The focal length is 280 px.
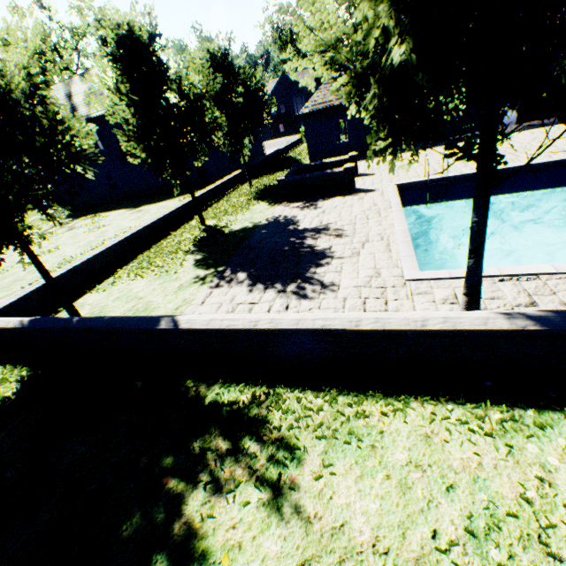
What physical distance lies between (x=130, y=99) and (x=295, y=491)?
1255cm

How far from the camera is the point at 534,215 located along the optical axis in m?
11.4

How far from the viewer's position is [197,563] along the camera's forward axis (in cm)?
270

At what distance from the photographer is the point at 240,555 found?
2.68 meters

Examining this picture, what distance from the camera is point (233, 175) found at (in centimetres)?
2011

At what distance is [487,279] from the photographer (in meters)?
5.36

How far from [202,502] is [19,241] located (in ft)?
22.5

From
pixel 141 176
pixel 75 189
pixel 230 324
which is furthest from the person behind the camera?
pixel 75 189

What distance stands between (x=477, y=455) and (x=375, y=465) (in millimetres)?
1047

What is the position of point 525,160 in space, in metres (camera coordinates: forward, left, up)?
(11.12, -9.54, 4.82)

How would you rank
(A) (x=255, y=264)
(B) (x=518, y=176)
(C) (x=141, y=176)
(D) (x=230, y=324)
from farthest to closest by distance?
(C) (x=141, y=176)
(B) (x=518, y=176)
(A) (x=255, y=264)
(D) (x=230, y=324)

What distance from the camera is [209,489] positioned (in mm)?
3242

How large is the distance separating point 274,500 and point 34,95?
319 inches

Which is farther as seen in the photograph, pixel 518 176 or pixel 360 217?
pixel 518 176

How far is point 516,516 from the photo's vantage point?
248 cm

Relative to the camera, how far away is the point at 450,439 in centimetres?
314

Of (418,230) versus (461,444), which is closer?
(461,444)

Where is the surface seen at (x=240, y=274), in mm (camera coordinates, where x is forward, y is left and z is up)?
(7863, 1167, 233)

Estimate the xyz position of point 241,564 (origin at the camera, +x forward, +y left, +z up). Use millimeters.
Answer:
(2621, 381, -2609)

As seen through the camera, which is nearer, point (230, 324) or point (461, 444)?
point (461, 444)

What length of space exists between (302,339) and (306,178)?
34.2 ft

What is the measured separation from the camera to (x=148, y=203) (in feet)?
73.9

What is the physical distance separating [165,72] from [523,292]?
39.4ft
